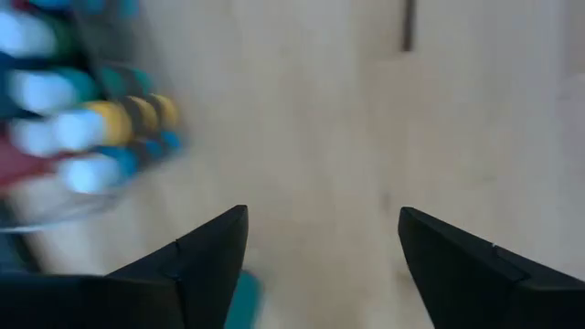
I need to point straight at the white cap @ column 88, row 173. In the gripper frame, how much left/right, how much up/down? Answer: You'd move 163 mm left and 22 mm down.
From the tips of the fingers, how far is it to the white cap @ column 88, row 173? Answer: I'd put it at 195 mm.
